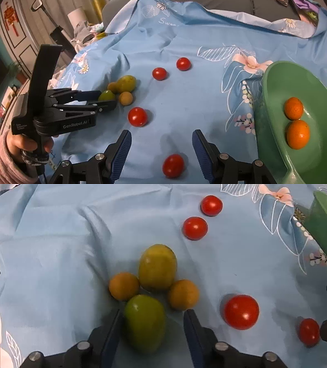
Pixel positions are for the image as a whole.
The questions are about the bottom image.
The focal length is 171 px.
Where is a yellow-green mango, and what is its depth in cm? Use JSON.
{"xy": [157, 267], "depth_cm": 13.5}
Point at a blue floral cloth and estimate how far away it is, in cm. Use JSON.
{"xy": [66, 233], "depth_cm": 15.3}
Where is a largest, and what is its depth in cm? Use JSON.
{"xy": [241, 311], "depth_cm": 12.2}
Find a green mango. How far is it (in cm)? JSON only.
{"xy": [144, 322], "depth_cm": 11.2}
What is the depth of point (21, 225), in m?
0.180
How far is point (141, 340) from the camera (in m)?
0.111
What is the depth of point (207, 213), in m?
0.209
